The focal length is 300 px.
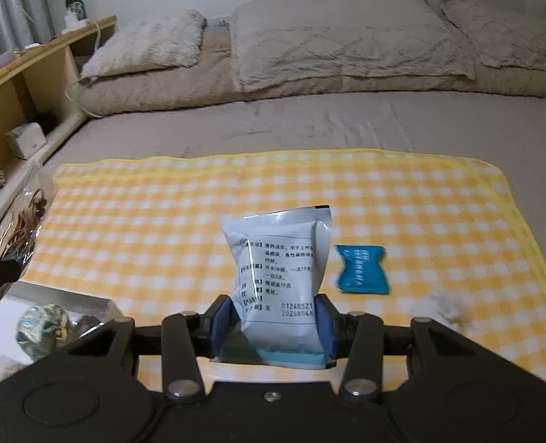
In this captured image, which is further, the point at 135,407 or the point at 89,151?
the point at 89,151

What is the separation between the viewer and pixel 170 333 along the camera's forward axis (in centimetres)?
8.0

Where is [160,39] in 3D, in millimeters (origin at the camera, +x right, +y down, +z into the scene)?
(-331, -538, 727)

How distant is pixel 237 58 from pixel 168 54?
210 mm

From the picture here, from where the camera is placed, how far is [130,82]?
761mm

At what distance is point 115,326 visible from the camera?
0.263 feet

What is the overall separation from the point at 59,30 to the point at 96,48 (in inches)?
16.26

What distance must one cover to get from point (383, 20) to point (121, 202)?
843 mm

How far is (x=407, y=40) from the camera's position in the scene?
67.3 centimetres

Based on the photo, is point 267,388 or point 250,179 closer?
point 267,388

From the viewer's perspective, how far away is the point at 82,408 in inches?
1.64

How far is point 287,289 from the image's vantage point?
0.13 meters

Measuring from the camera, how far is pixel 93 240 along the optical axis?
0.44m

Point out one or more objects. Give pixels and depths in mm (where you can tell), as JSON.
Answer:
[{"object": "white fluffy ball", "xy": [449, 306], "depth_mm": 259}, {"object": "cloth", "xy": [430, 208], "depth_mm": 408}, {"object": "small blue sachet", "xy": [362, 269], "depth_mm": 333}, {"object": "wooden shelf", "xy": [5, 87]}, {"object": "pale blue-white printed packet", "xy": [280, 265], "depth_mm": 133}]

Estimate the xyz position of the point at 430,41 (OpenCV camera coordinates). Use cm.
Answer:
(44.5, -51.4, 65.8)

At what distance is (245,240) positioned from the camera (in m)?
0.14

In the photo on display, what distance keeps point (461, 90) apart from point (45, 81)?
1324 mm

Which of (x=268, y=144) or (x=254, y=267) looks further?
(x=268, y=144)
